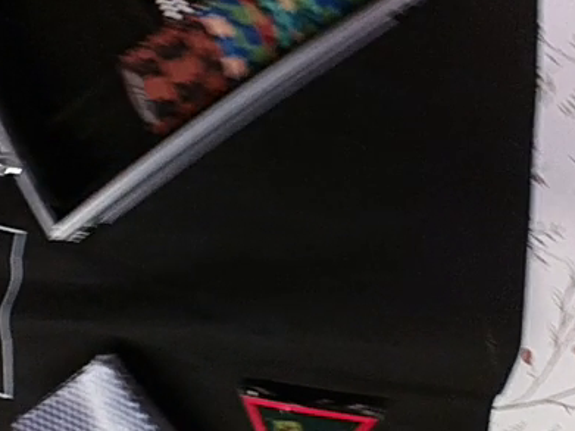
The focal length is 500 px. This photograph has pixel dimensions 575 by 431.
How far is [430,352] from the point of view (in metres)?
0.224

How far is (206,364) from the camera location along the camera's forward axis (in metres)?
0.227

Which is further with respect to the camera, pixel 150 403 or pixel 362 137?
pixel 362 137

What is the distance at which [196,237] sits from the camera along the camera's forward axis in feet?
0.759

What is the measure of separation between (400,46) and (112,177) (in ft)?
0.494

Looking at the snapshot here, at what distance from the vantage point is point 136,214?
0.233m

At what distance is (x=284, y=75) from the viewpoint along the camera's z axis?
0.208 metres

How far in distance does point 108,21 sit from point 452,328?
232 millimetres

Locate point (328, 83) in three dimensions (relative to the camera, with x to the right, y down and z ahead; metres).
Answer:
(0.020, -0.064, 0.235)

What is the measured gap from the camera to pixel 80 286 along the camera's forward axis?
23.2 centimetres

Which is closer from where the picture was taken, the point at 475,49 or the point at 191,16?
the point at 191,16

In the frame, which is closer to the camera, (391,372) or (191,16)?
(191,16)

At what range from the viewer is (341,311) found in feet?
0.744

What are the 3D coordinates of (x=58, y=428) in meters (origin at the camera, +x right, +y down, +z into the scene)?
(-0.108, 0.100, 0.204)

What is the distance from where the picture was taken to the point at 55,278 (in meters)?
0.232

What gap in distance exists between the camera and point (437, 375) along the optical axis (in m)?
0.223

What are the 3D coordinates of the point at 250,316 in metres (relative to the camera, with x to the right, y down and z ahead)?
(-0.017, 0.047, 0.228)

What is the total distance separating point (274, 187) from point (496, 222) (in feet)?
0.355

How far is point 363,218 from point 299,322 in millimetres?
57

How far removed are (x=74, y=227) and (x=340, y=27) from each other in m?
0.144
